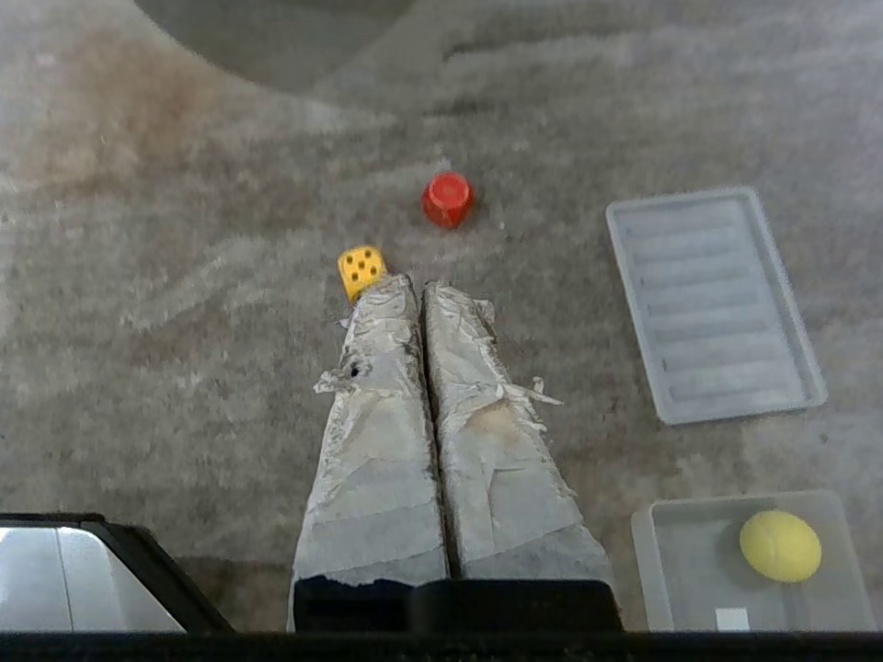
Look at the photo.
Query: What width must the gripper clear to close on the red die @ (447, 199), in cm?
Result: 5.8 centimetres
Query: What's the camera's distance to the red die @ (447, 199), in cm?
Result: 68.9 centimetres
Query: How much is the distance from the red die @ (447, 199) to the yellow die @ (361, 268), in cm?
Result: 13.3 centimetres
